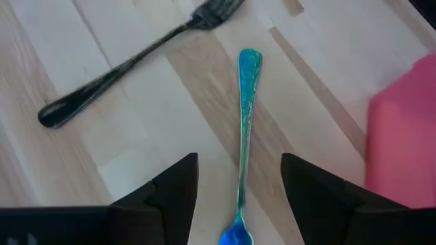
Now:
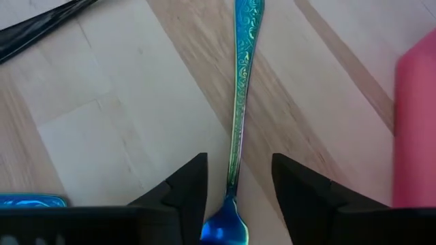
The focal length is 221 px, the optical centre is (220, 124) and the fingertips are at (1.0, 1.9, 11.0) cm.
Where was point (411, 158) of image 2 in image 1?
[377, 181]
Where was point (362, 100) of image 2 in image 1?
[341, 134]
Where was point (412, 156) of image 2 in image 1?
[377, 180]
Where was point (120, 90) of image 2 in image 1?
[155, 136]
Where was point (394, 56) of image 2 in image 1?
[368, 95]
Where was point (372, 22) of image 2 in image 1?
[350, 68]
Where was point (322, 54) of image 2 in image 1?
[309, 98]
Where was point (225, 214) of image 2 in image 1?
[235, 226]
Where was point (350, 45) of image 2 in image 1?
[331, 89]
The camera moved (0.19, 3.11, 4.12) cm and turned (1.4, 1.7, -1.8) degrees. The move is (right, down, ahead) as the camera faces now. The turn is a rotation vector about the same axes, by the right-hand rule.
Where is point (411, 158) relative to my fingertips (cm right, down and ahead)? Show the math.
In image 1: (377, 181)
Lens distortion: small
Without the rotation = (377, 181) rotated by (-1.4, -1.7, 1.8) degrees = (366, 190)
Disparity in x = 366 - 411 = -45 px
Pixels from centre = 366 - 220 = 146 px
Depth = (focal length × move right - pixels from centre × move ahead) / disparity = (221 × 0.19 - 146 × 4.12) / (-45) = (41.99 - 601.52) / (-45) = -559.53 / (-45) = 12.4 cm
Right of the camera ≈ 10.9 cm
Down from the camera ≈ 1.9 cm
Offset = (right, down, depth) - fingertips = (10.9, 1.9, 12.4) - (1.0, 1.9, 11.0) = (9.9, 0.0, 1.4) cm
If I closed now, would that point be between the fingertips? no
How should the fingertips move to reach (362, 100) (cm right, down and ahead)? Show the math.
In image 1: (341, 134)
Lens distortion: small
Without the rotation = (341, 134) rotated by (-1.4, -1.7, 1.8) degrees = (332, 143)
Disparity in y = 143 - 100 = 43 px
Pixels from centre = 143 - 124 = 19 px
Depth = (focal length × move down - pixels from centre × move ahead) / disparity = (221 × 3.11 - 19 × 4.12) / 43 = (687.31 - 78.28) / 43 = 609.03 / 43 = 14.2 cm
Right of the camera = (x - centre x) × depth / focal length = (362 - 220) × 14.2 / 221 = 9.1 cm
Down from the camera = (y - centre y) × depth / focal length = (100 - 124) × 14.2 / 221 = -1.5 cm
Offset = (right, down, depth) - fingertips = (9.1, -1.5, 14.2) - (1.0, 1.9, 11.0) = (8.1, -3.4, 3.2) cm
If I closed now, would that point be between the fingertips? no
